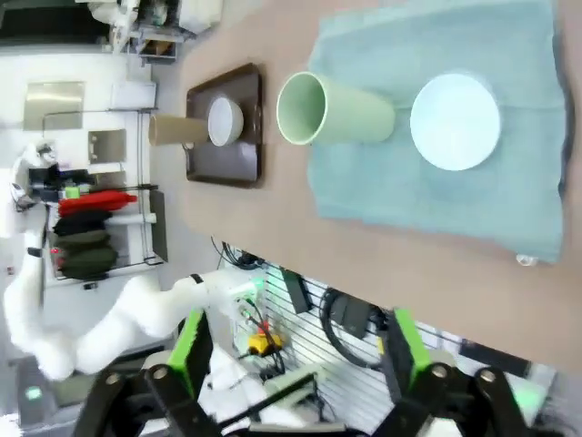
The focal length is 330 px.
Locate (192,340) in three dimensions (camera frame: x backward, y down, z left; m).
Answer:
(-0.114, 0.043, 0.038)

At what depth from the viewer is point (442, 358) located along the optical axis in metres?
0.101

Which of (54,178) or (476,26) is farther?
(54,178)

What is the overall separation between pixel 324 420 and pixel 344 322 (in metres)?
0.341

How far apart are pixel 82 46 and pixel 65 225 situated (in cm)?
247.3

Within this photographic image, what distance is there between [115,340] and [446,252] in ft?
2.770

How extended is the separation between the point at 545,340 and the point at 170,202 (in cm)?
396.2

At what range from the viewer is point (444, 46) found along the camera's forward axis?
0.364 metres

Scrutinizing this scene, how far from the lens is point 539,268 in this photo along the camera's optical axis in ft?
1.057

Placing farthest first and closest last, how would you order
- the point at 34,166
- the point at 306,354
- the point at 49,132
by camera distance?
the point at 49,132 → the point at 306,354 → the point at 34,166

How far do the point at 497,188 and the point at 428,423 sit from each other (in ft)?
1.164

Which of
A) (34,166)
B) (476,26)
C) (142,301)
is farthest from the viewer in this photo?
(142,301)

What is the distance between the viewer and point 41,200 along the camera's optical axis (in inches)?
25.15

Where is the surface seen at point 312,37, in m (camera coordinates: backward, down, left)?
(-0.547, -0.349, -0.032)

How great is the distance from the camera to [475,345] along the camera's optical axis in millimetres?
522

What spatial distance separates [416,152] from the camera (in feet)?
1.399

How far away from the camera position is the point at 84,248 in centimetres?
388.7

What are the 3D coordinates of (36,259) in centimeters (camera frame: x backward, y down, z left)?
(-70.8, 9.3, 70.9)

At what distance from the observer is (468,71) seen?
0.348 m

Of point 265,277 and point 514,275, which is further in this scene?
point 265,277

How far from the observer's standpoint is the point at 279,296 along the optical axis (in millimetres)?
979

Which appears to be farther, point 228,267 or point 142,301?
point 228,267

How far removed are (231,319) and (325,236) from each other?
1.963ft
